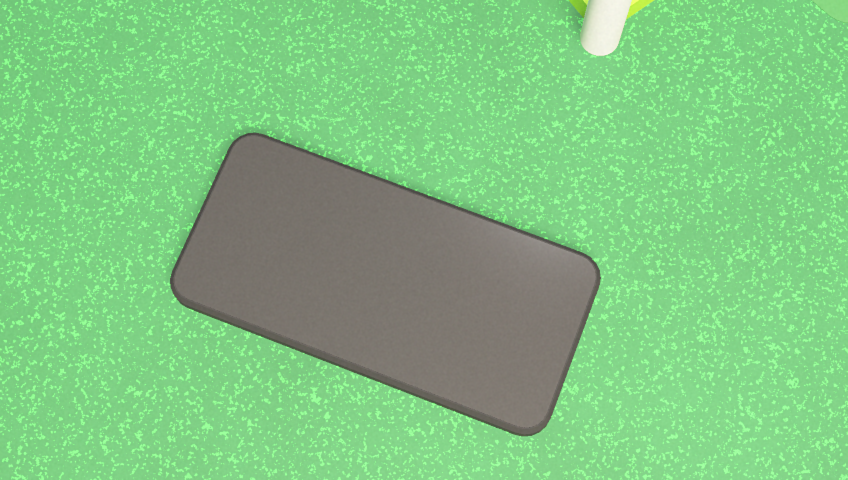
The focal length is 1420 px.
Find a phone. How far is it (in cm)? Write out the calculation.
Pixel: (387, 283)
Endpoints: (199, 212), (574, 353)
Apparent span = sqrt((574 - 199)^2 + (353 - 212)^2) = 401 px
Physical span ≈ 14.3 cm
Depth = focal length * physical span / apparent span = 1420 * 14.3 / 401 = 50.6 cm
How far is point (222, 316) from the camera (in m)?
0.50
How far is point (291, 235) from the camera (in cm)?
51.0
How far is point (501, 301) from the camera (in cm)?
50.3
